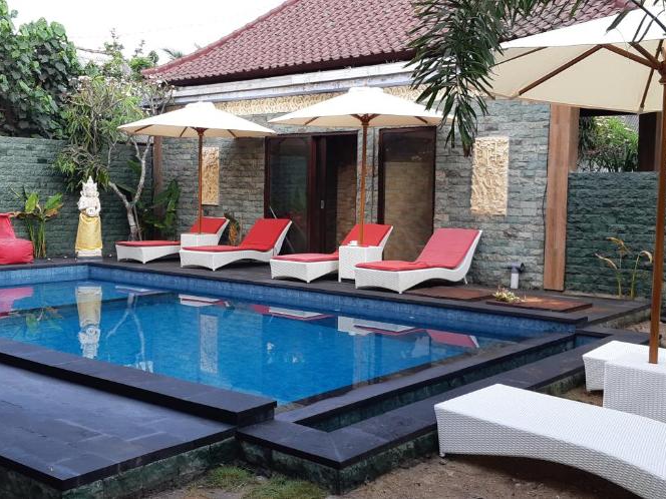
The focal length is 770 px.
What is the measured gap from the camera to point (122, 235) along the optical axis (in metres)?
15.8

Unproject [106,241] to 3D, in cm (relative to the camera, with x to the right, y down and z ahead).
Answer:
(-459, -15, 1547)

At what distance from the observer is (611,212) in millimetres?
10022

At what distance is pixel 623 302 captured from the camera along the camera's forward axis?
958 centimetres

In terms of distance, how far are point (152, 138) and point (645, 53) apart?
1251 cm

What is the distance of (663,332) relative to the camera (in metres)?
8.53

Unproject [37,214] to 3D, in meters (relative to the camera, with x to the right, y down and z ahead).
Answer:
(-5.42, -0.64, 13.96)

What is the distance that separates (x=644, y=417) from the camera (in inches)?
172

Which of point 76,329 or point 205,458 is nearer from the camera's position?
point 205,458

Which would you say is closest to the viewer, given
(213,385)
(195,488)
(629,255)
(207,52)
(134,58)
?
(195,488)

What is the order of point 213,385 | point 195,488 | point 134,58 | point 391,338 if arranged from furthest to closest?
point 134,58, point 391,338, point 213,385, point 195,488

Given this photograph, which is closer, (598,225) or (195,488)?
(195,488)

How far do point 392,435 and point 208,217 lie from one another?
10.9 metres

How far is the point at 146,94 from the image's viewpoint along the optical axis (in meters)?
15.0

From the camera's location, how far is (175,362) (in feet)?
21.8

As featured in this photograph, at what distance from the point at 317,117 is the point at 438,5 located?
673cm

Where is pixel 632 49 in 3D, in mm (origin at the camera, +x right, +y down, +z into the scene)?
(2174, -1455, 5699)

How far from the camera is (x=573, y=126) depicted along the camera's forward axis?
10399 millimetres

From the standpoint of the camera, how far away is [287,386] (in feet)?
19.5

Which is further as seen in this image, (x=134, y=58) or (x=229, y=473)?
(x=134, y=58)

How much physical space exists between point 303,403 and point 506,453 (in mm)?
1763

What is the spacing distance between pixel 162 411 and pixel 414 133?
321 inches

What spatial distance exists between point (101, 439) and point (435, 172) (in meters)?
8.44
